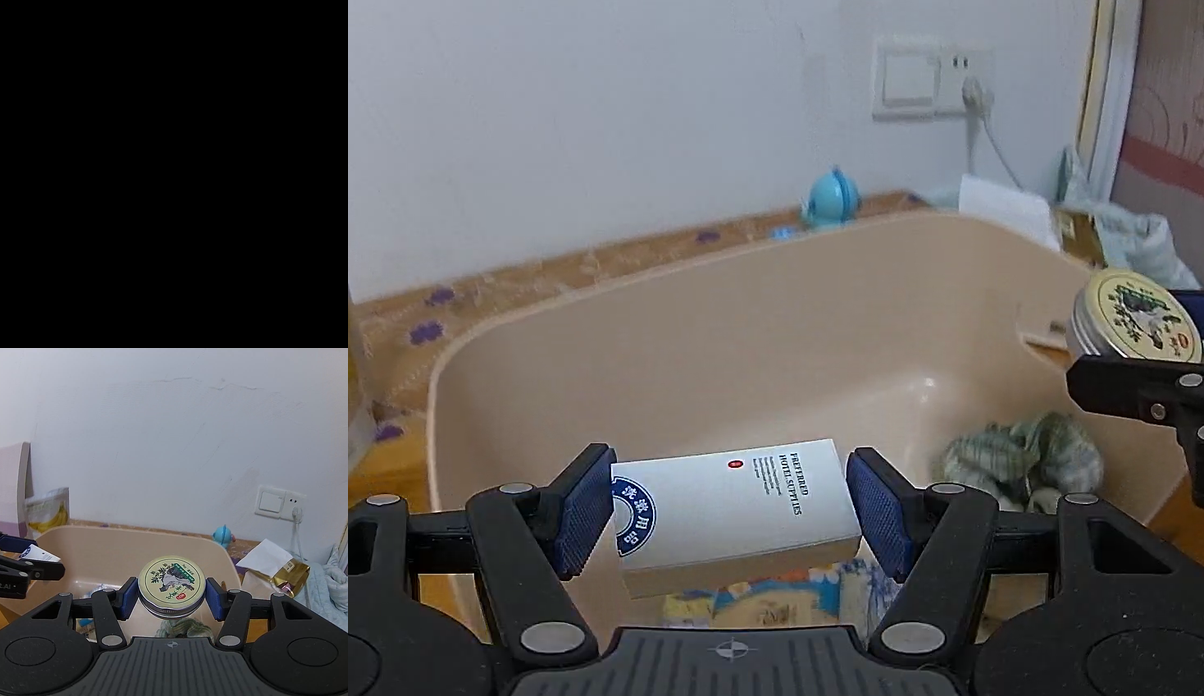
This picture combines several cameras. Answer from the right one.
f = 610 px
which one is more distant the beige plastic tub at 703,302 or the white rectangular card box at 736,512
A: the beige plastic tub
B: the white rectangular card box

A

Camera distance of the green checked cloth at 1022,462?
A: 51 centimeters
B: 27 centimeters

B

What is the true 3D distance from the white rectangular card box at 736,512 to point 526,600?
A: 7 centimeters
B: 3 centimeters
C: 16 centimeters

A

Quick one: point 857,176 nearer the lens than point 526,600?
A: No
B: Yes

A

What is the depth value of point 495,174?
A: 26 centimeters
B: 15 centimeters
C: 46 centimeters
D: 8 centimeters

C

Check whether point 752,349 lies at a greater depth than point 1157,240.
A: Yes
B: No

B

